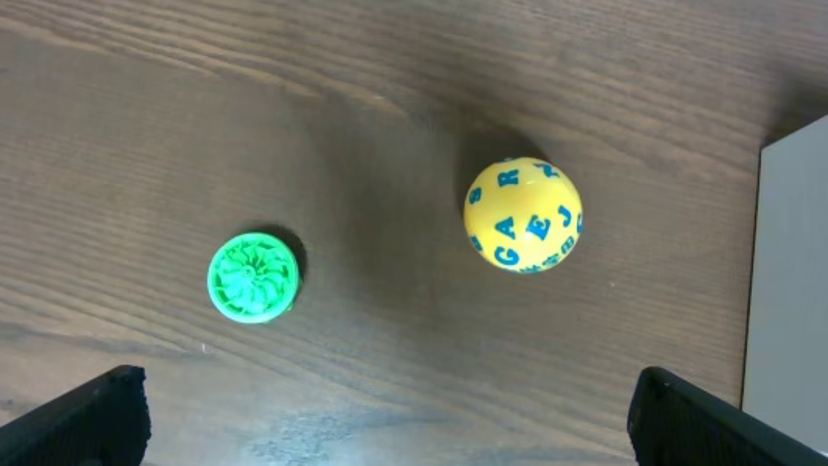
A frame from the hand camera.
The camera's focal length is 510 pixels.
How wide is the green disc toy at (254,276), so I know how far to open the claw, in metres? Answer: 0.052 m
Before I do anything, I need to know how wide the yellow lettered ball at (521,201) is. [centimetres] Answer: 6.2 cm
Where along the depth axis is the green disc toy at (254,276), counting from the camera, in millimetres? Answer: 289 mm
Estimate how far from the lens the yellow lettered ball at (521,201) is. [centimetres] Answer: 26.2 cm
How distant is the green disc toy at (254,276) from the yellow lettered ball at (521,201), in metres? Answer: 0.153 m
